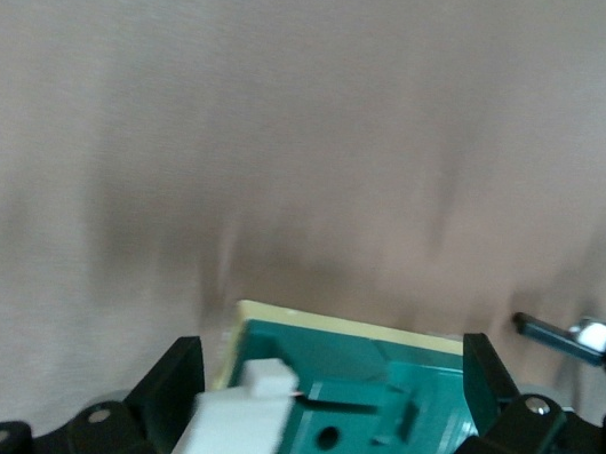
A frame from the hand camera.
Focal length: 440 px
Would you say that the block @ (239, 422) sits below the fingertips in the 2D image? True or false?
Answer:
True.
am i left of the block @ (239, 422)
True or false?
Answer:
False.
